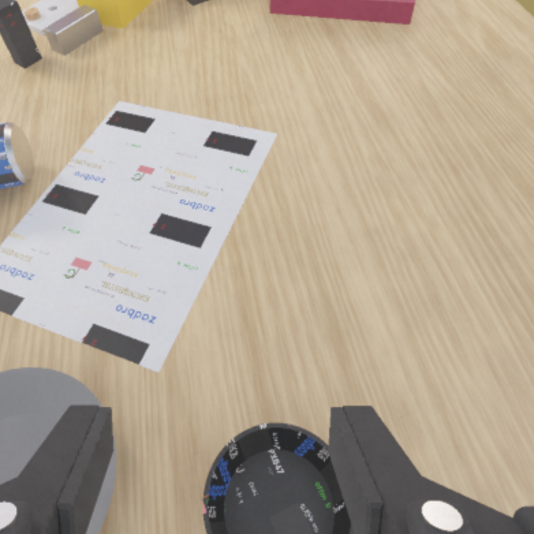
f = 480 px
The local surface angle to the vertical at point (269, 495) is 90°.
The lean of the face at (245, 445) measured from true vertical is 16°.
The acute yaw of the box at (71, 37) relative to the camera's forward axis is 37°.
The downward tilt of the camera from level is 57°.
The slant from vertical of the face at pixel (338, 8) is 0°.
